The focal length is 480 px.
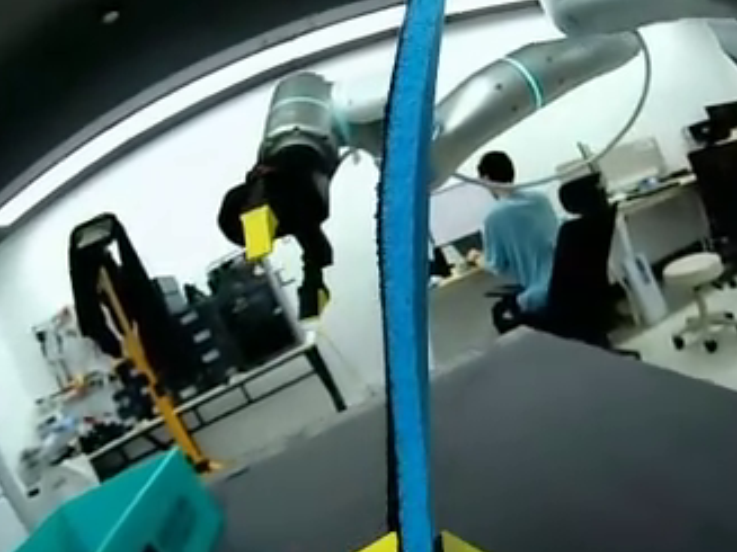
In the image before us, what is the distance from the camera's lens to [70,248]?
216.5 centimetres

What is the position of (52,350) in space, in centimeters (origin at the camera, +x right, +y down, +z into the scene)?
(-242.4, 44.7, 303.3)

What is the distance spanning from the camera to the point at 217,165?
3.143 meters

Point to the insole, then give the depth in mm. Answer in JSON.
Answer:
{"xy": [415, 253], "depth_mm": 80}

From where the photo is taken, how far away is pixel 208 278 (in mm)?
2775

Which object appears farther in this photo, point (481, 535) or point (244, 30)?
point (244, 30)

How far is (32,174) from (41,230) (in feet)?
1.906

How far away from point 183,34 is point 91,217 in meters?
1.428

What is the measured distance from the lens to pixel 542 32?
3.368 meters

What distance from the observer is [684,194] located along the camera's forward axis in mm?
3349

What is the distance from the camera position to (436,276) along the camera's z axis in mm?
2823

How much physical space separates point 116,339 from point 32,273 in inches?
58.47

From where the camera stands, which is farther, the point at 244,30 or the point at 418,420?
the point at 244,30

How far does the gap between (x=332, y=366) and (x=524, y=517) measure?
2777mm

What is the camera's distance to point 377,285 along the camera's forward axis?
314.2cm

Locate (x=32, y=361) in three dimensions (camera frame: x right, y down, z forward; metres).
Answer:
(-2.640, 0.527, 3.005)

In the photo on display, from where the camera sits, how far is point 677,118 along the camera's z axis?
11.177ft

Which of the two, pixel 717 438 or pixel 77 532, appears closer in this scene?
pixel 717 438
